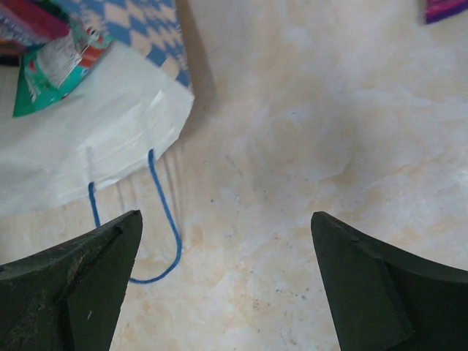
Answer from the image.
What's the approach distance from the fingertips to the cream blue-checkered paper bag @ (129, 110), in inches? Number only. 6.2
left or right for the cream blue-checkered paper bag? left
